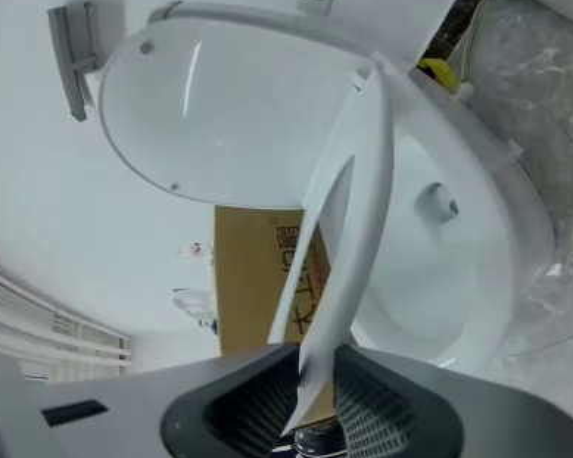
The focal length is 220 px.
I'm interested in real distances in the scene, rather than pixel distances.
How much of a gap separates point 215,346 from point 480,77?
4.006m

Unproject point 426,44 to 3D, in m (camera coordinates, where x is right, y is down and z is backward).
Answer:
(0.380, -0.540, -0.460)

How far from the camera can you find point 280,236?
0.696 metres

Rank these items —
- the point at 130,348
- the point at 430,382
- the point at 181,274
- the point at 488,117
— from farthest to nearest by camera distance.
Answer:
the point at 130,348 > the point at 181,274 > the point at 488,117 > the point at 430,382

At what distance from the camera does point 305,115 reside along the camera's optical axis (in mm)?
338

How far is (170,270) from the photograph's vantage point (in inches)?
53.71

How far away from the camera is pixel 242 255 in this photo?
63.9cm

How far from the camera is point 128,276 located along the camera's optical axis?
4.435 ft

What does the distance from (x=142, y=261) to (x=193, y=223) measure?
0.521 meters

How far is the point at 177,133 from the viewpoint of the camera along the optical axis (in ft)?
1.149

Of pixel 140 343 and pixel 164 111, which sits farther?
pixel 140 343

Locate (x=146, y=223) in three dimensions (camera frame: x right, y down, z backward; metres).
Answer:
(-0.635, -0.029, -0.953)

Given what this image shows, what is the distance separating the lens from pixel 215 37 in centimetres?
23.2

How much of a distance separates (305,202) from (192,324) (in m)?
3.019

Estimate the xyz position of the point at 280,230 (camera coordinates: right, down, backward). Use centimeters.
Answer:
(-1.9, 0.4, -70.7)

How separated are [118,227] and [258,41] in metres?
1.046

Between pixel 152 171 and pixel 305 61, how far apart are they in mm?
345

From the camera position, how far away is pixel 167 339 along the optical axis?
322.8 centimetres

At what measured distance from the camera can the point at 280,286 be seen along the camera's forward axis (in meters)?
0.609

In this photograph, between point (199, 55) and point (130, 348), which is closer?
point (199, 55)

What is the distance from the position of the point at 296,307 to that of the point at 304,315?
0.031 metres

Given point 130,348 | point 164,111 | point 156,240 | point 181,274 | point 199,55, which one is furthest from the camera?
point 130,348

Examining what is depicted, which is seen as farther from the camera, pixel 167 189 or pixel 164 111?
pixel 167 189
